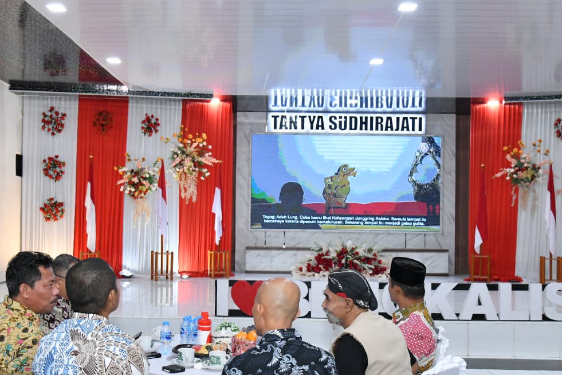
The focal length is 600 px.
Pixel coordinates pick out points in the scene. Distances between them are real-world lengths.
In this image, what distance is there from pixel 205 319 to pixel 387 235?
28.1 ft

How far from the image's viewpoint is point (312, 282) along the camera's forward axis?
250 inches

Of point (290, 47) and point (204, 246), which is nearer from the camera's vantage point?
point (290, 47)

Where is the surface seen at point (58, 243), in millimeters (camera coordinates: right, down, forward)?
(-4178, 1049, 11065)

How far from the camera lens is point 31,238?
1098 centimetres

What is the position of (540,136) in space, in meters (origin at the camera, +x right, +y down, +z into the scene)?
(4.80, -0.94, 11.34)

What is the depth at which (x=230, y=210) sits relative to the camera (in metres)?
11.4

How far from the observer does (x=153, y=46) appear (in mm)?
7941

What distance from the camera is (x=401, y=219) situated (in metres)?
12.1

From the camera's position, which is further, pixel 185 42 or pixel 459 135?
pixel 459 135

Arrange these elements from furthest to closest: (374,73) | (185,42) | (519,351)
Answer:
(374,73) → (185,42) → (519,351)

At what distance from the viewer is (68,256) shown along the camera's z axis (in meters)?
3.85

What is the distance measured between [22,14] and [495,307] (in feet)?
21.6

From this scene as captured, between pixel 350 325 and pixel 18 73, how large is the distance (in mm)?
8997

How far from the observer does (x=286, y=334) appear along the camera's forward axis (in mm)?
2139

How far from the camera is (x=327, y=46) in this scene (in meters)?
7.84

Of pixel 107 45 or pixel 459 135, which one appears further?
pixel 459 135

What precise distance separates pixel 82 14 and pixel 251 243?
6.34 metres

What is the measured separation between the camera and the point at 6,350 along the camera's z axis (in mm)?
2555

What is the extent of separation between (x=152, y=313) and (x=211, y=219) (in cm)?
454

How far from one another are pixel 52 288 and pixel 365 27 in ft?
17.4

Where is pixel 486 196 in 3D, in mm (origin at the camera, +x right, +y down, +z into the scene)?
(3767, 168, 11183)

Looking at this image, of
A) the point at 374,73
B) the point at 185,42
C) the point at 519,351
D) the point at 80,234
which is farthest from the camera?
the point at 80,234
